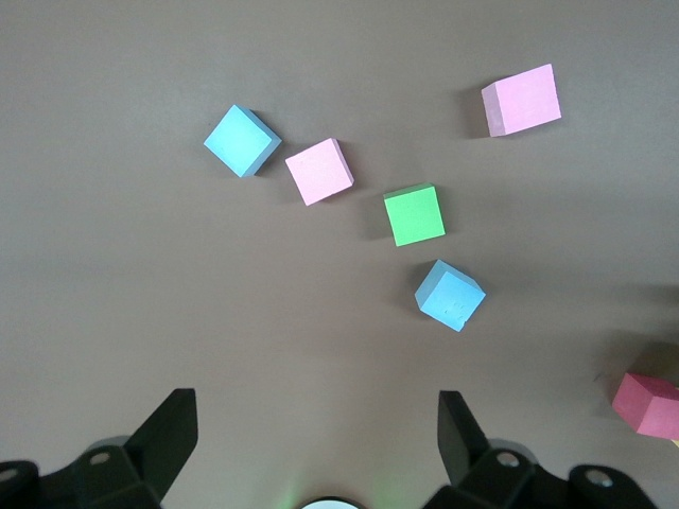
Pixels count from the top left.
Operator: Which is nearer to us in this shot, the spot at (444, 74) or the spot at (13, 279)?
Robot: The spot at (444, 74) is in front.
Operator: The spot at (240, 35) closer than 100 centimetres to the lens? True or false?
Robot: true
Operator: Looking at this photo, what's the depth of the spot at (232, 91)? No need to be exact.
Robot: It's about 53 centimetres away.
